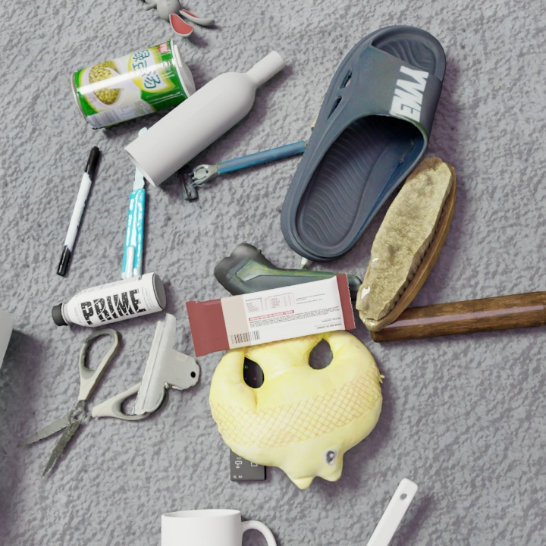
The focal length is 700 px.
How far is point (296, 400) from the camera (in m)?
0.63
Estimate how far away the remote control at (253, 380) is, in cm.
69.9
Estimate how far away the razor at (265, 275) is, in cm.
70.3
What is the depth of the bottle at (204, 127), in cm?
75.2
